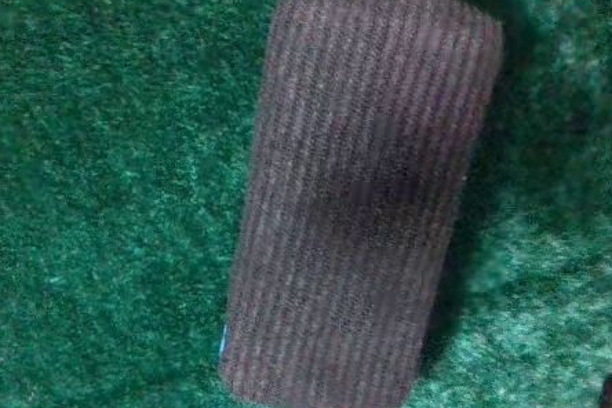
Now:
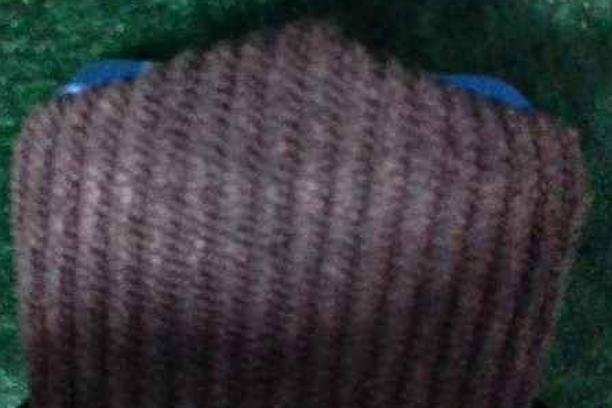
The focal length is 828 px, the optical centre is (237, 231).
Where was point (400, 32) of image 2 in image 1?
out of view
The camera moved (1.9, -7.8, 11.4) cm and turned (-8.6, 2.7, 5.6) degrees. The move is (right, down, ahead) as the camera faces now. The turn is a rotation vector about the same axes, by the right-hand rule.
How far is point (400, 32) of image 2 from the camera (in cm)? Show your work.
In image 1: out of view, so can't triangulate
Estimated depth ≈ 9.5 cm
